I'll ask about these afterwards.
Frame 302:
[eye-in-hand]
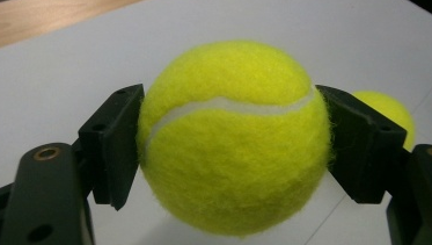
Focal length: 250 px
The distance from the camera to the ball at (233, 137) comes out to 7.4 centimetres.
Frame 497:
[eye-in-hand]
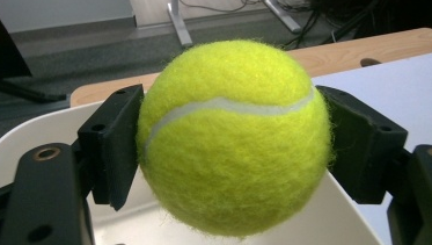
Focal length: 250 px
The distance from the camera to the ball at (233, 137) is 7.2 centimetres.
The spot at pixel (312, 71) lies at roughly 47.3 centimetres from the camera.
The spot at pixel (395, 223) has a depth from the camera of 7.3 centimetres.
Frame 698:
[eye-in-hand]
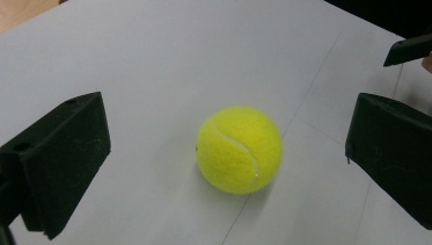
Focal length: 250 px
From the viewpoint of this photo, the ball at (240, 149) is 16.6 centimetres away.
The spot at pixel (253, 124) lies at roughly 17.3 centimetres from the camera.
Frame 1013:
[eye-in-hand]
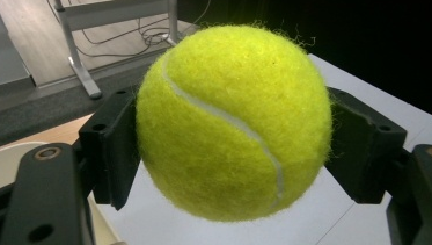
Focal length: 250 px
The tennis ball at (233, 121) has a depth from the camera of 7.0 centimetres.
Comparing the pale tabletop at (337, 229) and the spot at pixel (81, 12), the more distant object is the spot at pixel (81, 12).
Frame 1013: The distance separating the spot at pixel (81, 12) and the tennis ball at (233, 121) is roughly 165.8 centimetres.
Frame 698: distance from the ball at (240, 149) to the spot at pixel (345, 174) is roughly 13.6 centimetres
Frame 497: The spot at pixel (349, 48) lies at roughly 52.7 centimetres from the camera.
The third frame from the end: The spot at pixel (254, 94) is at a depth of 7.5 centimetres.
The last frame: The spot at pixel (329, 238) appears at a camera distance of 30.7 centimetres.
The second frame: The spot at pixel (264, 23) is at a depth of 183.6 centimetres.
